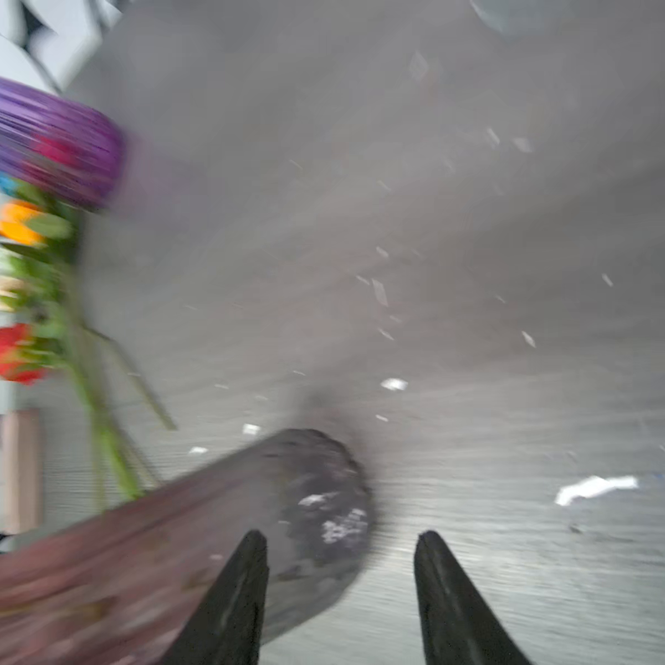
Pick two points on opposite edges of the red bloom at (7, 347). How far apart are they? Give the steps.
True size ≈ 7.8 cm
Edges: (1, 327), (19, 382)
Size in the image = √((19 − 1)² + (382 − 327)²) = 58 px
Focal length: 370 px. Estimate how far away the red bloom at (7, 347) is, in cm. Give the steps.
Depth = focal length × true size ÷ size in the image = 370 × 7.8 ÷ 58 = 49.8 cm
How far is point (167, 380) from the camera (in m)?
0.39
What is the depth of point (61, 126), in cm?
40.0
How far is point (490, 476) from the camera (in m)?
0.20
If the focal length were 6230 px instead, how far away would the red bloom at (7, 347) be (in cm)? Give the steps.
Depth = focal length × true size ÷ size in the image = 6230 × 7.8 ÷ 58 = 837.8 cm
